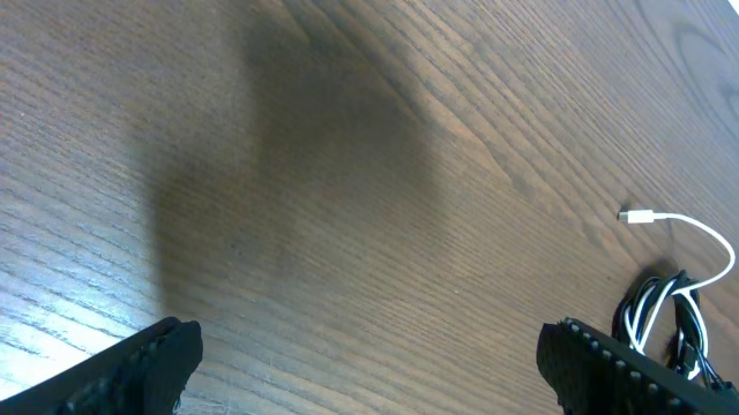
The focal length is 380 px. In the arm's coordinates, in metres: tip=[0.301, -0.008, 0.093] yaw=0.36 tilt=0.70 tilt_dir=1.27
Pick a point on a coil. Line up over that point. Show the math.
Coil: pixel (681, 317)
Going straight down, the gripper lands at: (275, 289)
Gap right in the image ~ 0.360 m
Gap up in the image ~ -0.043 m
Image right, in the arm's axes = (cos(yaw), sin(yaw)) = (cos(0.36), sin(0.36)) = (0.936, 0.352)
Image up, in the arm's axes = (-sin(yaw), cos(yaw)) = (-0.352, 0.936)
Move = gap right * image right + gap up * image up = 0.360 * (0.936, 0.352) + (-0.043) * (-0.352, 0.936) = (0.352, 0.086) m
Target = tip + move = (0.301, -0.008) + (0.352, 0.086) = (0.653, 0.078) m
Length of the move = sqrt(0.352**2 + 0.086**2) = 0.362 m
Lined up before moving (within 0.02 m)? 0.362 >= 0.02, so no
